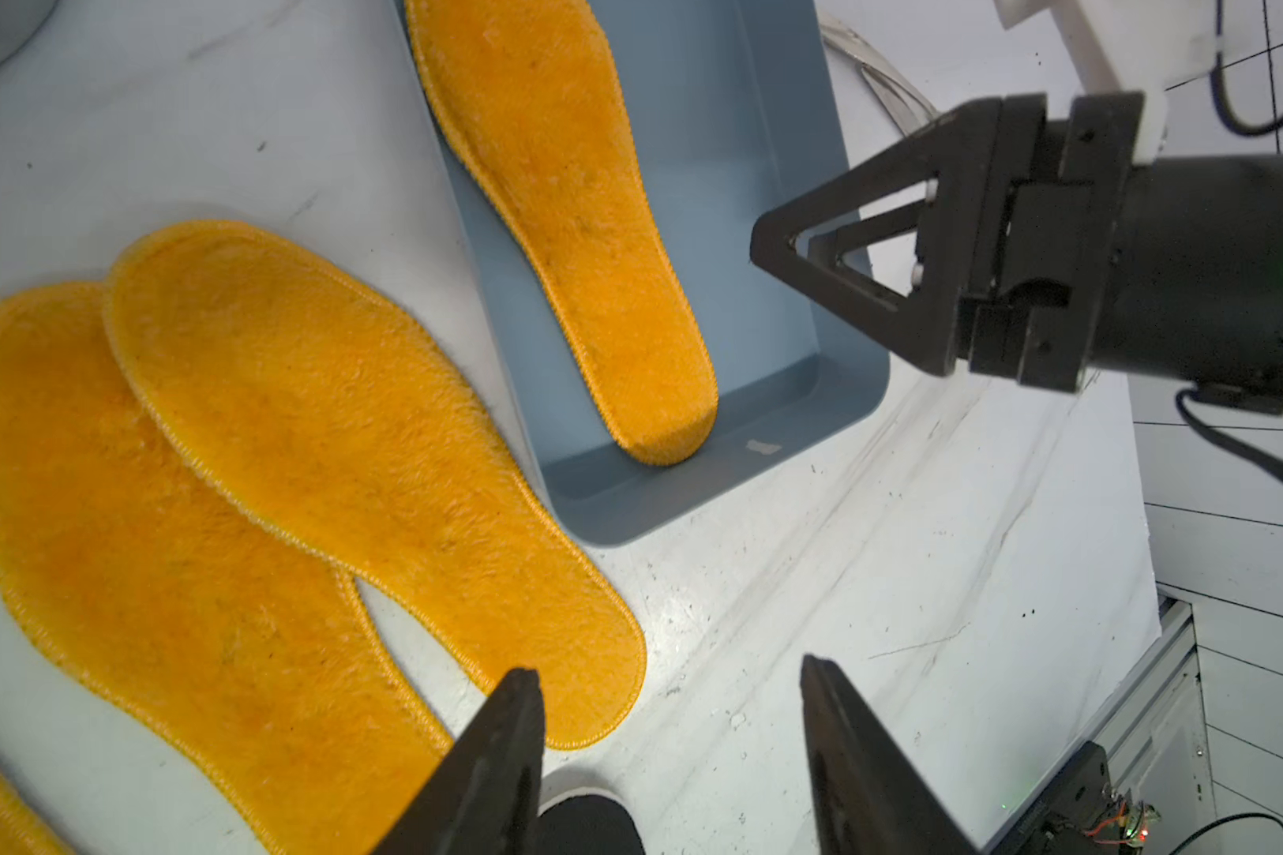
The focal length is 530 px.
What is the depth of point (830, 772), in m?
0.076
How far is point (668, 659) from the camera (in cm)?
25.7
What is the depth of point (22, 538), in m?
0.151
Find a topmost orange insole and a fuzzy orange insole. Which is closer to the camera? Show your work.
Topmost orange insole: pixel (509, 43), depth ≈ 20.8 cm
Fuzzy orange insole: pixel (215, 629), depth ≈ 17.3 cm
Compare the depths: 17.3 < 20.8
Answer: fuzzy orange insole
